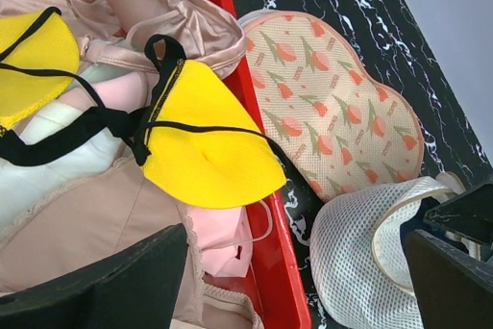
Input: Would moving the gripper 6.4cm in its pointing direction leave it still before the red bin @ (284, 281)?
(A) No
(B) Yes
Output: B
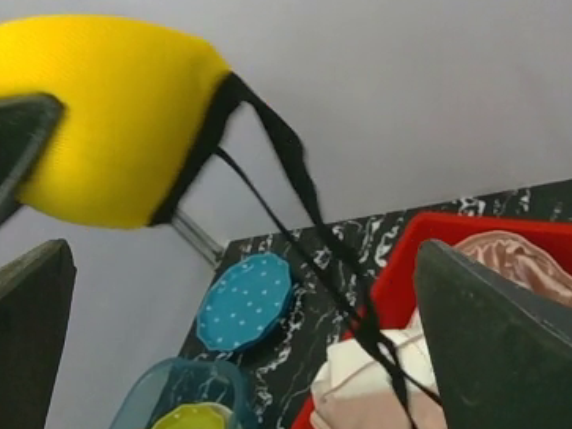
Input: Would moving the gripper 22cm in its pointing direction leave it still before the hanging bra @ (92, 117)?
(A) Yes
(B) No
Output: B
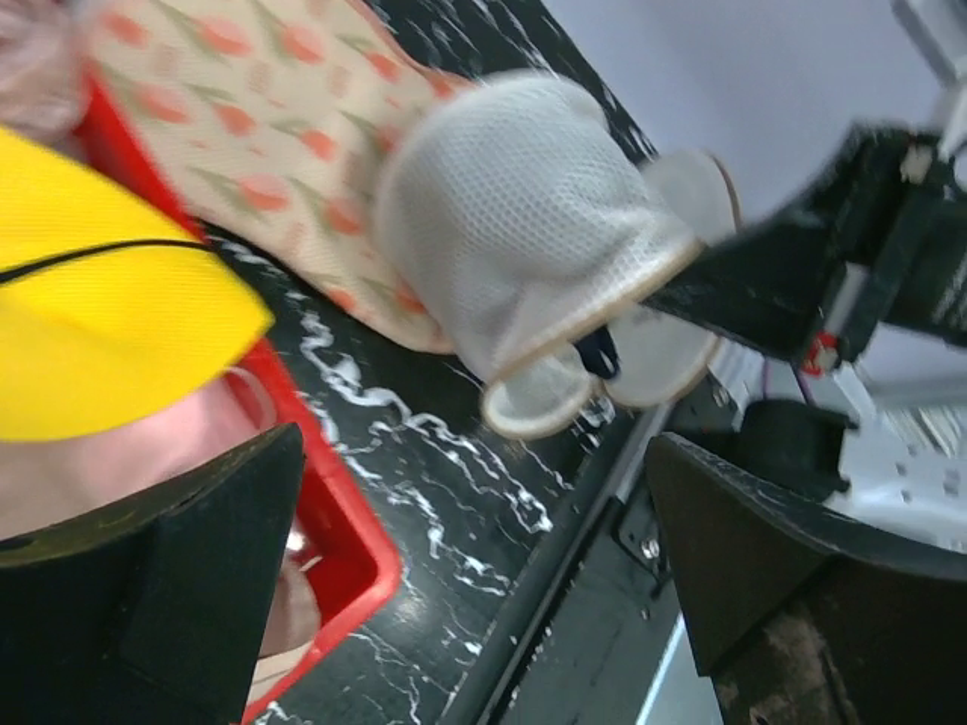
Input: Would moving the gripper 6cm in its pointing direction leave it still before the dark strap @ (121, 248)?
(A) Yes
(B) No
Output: A
